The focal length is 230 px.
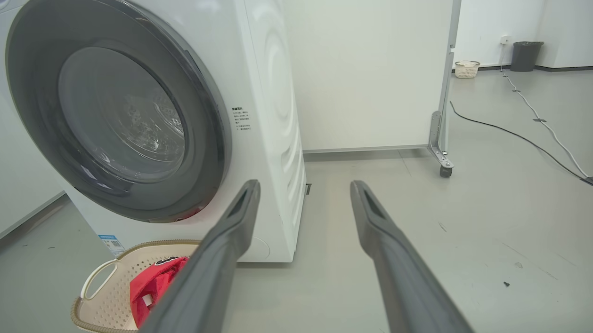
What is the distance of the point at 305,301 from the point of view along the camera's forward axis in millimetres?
535

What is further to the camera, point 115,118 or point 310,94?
point 310,94

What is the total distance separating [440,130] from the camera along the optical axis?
969mm

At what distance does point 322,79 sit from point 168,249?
78.5 centimetres

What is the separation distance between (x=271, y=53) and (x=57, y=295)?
0.935 metres

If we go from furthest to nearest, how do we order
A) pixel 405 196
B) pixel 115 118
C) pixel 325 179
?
pixel 325 179 > pixel 405 196 > pixel 115 118

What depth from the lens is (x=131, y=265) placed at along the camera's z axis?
1.889 feet

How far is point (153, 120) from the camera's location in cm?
50.3

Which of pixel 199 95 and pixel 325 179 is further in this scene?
pixel 325 179

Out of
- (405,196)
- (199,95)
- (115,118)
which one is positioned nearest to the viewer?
(199,95)

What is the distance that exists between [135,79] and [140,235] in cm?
42.4

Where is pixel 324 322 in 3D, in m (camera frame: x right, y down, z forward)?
(0.062, 0.346, 0.484)

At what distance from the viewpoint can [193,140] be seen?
43.3 cm

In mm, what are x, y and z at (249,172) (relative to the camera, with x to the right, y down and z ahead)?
(-101, 13, 493)

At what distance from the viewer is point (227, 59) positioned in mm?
395

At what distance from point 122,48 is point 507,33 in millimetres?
3496

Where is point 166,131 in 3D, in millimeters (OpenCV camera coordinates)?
(-286, -77, 508)

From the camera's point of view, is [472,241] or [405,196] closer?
[472,241]

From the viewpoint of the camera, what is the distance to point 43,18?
1.183ft

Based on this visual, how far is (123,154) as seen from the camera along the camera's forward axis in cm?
55.4

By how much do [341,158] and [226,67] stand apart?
2.883 ft

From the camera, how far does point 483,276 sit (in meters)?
0.516

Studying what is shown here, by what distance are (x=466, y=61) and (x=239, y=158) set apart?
2.948 metres
